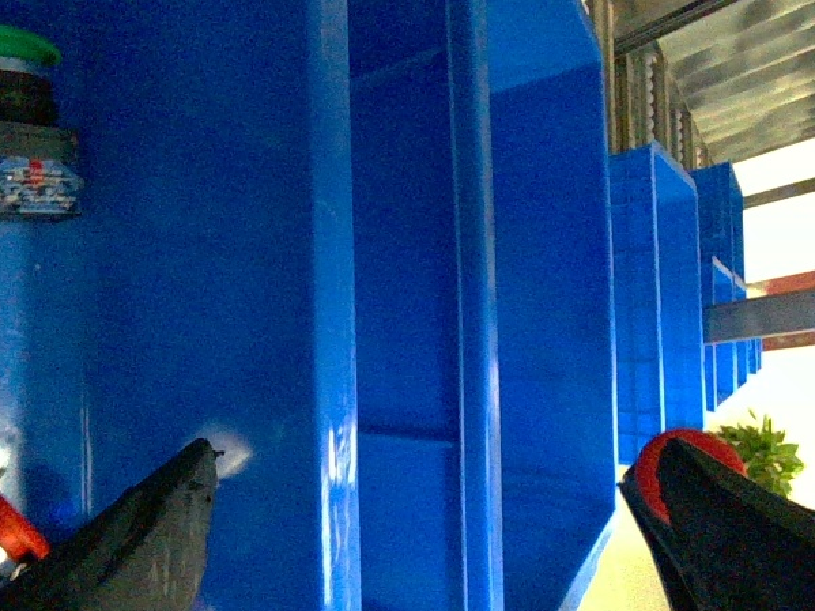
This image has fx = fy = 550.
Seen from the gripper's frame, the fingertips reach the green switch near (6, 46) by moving 0.157 m to the left, 0.061 m up and 0.165 m forward.
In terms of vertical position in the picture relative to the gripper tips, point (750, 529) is further down.
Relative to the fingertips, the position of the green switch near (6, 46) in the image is higher.
